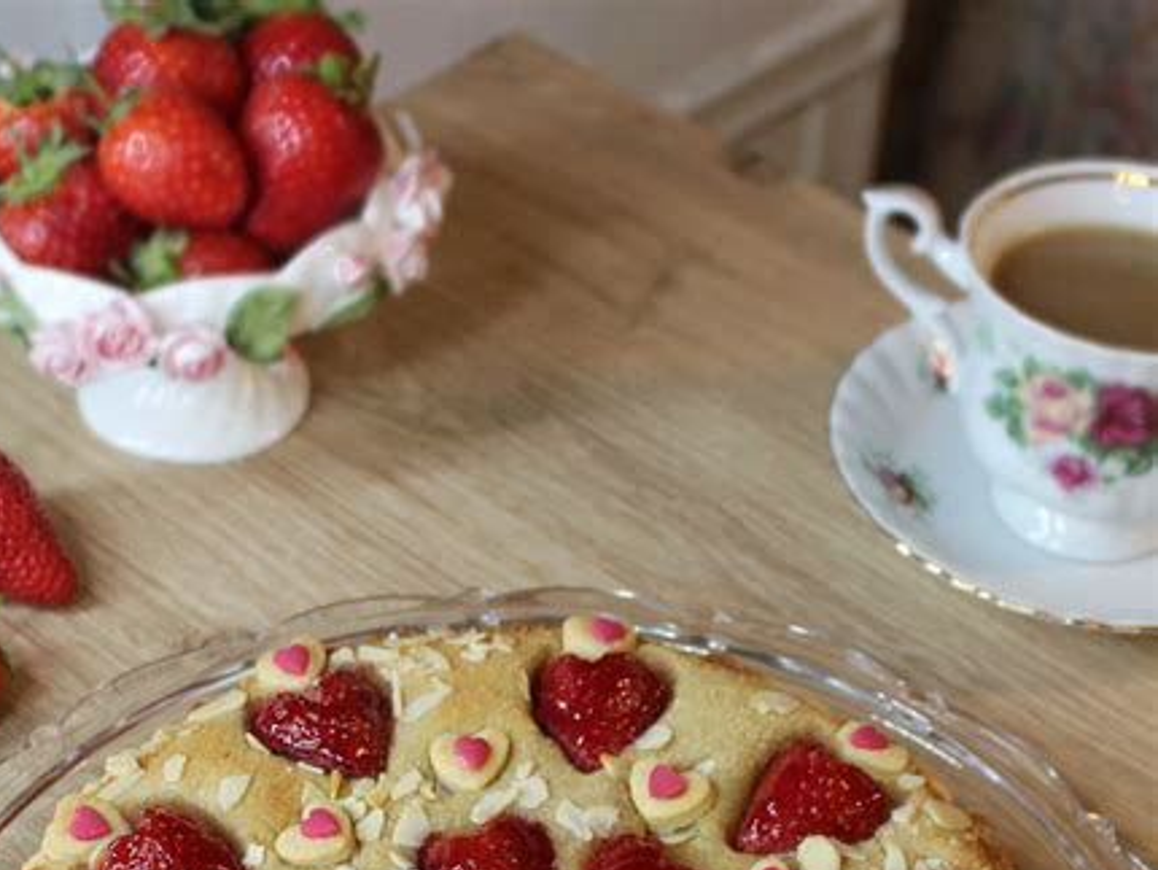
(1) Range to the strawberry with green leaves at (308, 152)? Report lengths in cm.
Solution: 89.2 centimeters
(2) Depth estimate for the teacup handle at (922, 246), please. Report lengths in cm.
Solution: 90.8 centimeters
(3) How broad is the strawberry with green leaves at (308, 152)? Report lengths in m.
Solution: 0.039 meters
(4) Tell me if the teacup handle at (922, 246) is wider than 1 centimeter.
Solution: Yes
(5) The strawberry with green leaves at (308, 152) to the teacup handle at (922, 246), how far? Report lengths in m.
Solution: 0.169 meters
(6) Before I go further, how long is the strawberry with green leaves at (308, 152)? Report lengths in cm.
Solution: 5.4 centimeters
